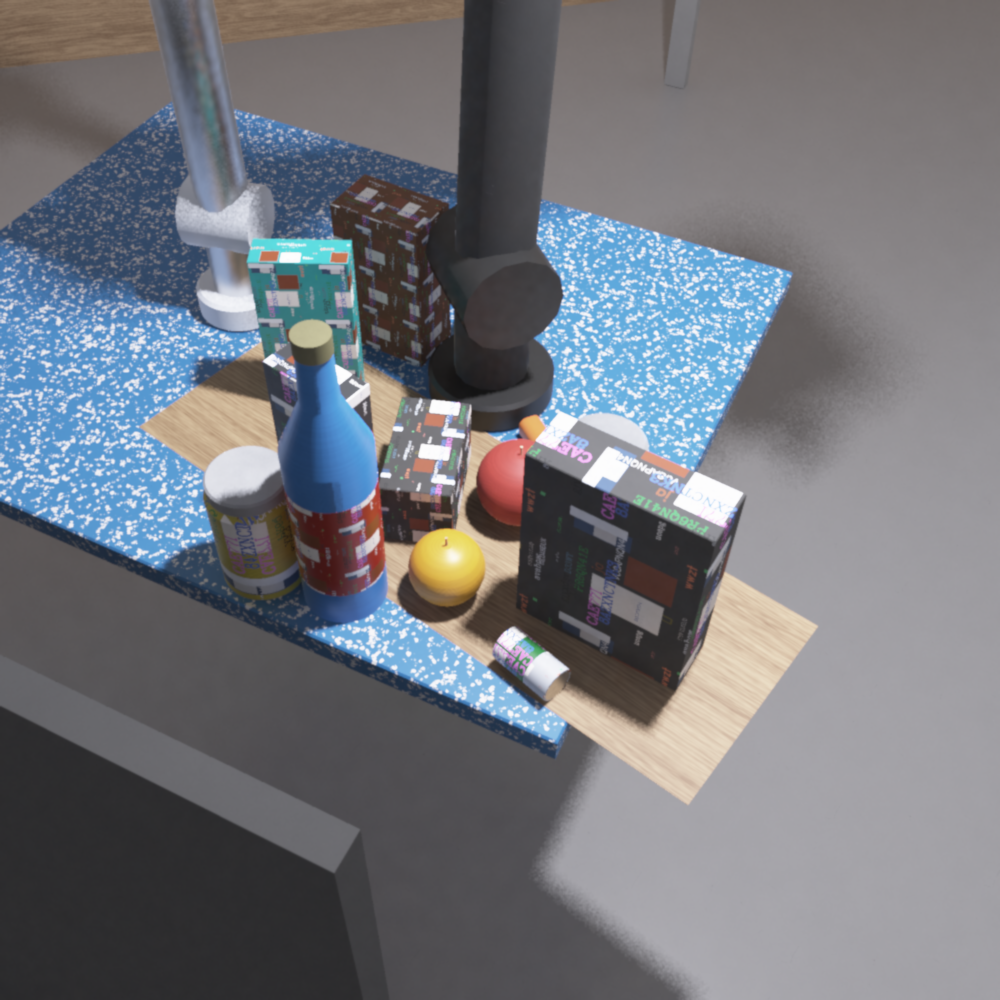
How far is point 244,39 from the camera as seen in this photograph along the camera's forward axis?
3.227 m

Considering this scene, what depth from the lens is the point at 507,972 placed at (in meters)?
1.526

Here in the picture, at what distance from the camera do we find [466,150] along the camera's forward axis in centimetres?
94.4

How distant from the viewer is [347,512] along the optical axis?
2.863 ft

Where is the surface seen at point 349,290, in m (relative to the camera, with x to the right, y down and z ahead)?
(-0.143, -0.199, 1.049)

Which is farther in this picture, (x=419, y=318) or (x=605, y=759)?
(x=605, y=759)

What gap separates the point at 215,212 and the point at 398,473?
14.25 inches

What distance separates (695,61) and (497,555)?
2609 mm

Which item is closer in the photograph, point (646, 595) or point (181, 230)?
point (646, 595)

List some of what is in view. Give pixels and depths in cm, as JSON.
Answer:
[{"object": "box", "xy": [393, 267], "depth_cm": 111.8}]

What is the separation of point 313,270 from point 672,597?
0.457 metres

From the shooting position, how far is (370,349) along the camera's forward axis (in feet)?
4.002

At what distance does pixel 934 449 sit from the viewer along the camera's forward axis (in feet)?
7.226

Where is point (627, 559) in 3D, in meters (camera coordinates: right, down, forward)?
(0.099, 0.046, 0.858)

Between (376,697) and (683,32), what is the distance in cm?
209.4

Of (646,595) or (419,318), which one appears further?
(419,318)

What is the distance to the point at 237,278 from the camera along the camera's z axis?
120.0 cm

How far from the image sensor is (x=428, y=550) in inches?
37.78
